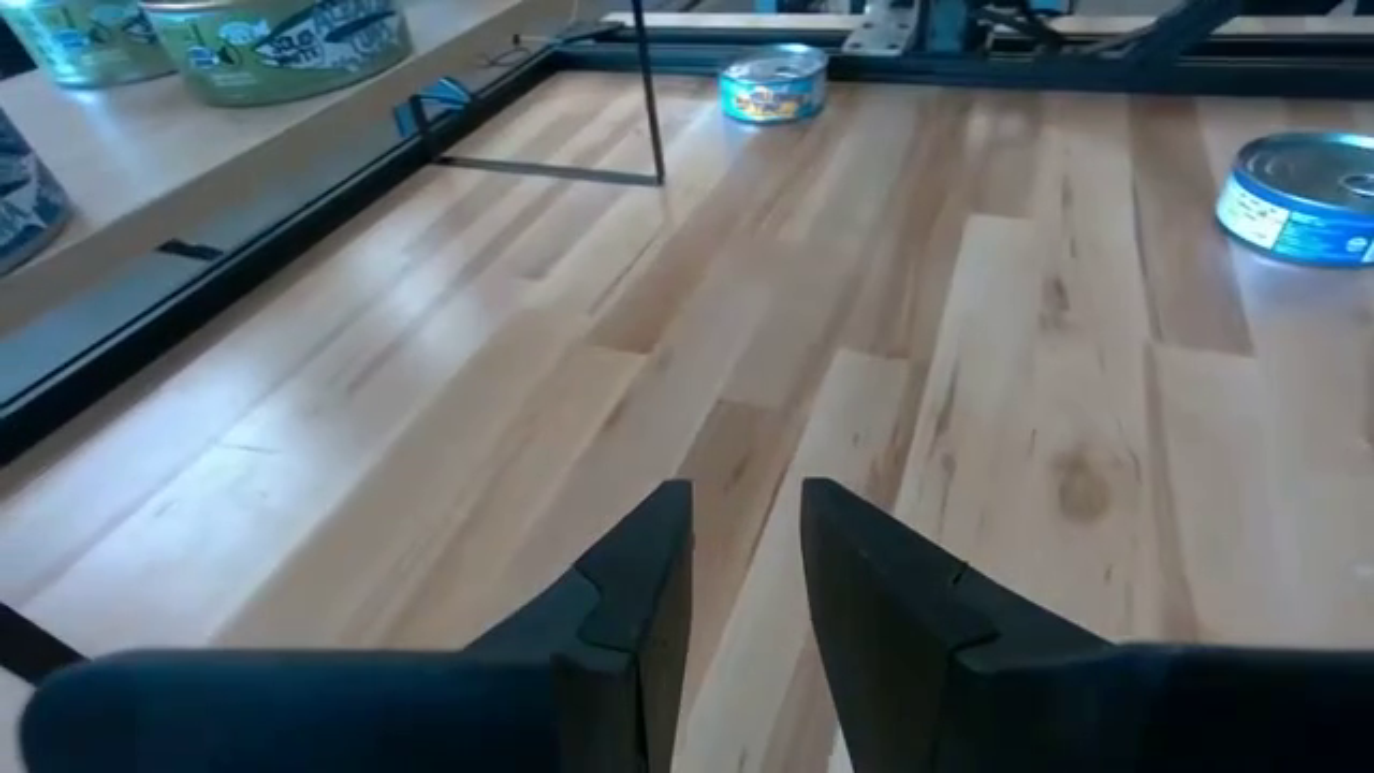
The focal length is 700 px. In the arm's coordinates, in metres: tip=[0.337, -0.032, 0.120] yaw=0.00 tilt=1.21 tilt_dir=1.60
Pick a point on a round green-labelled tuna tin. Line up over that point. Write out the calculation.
Round green-labelled tuna tin: pixel (265, 52)
Where the gripper would land: below the image
Error right in the image ≈ -0.151 m
Error up in the image ≈ 0.179 m
Image right, in the arm's axes = (cos(yaw), sin(yaw)) = (cos(0.00), sin(0.00)) = (1.000, 0.000)
Image up, in the arm's axes = (-sin(yaw), cos(yaw)) = (0.000, 1.000)
Move = error right * image right + error up * image up = -0.151 * (1.000, 0.000) + 0.179 * (0.000, 1.000) = (-0.151, 0.179) m
New position = tip + move = (0.337, -0.032) + (-0.151, 0.179) = (0.186, 0.147) m
Distance to move = sqrt((-0.151)^2 + 0.179^2) = 0.234 m
Lined up already (within 0.02 m)? 0.234 >= 0.02, so no
